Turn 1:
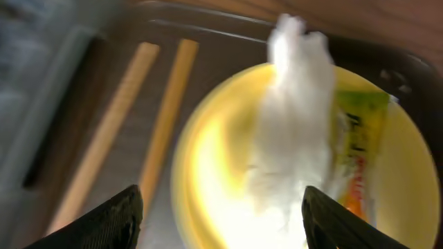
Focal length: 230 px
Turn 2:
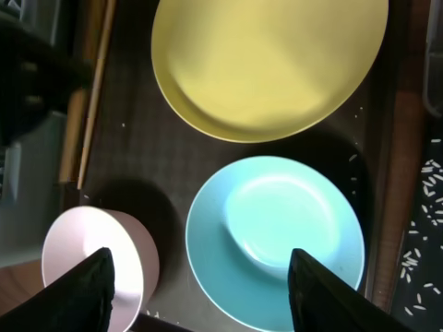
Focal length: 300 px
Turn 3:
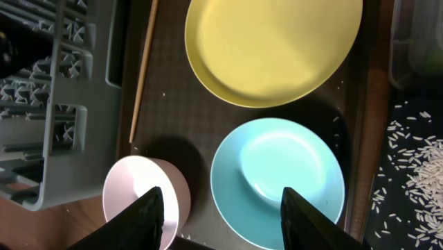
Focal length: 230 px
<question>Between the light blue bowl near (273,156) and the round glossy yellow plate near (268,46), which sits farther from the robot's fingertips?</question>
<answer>The round glossy yellow plate.</answer>
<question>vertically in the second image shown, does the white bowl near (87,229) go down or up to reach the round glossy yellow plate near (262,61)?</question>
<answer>Up.</answer>
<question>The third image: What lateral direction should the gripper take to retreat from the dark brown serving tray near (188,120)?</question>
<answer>Right.</answer>
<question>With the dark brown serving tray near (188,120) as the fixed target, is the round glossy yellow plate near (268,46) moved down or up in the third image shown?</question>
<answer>Down.</answer>
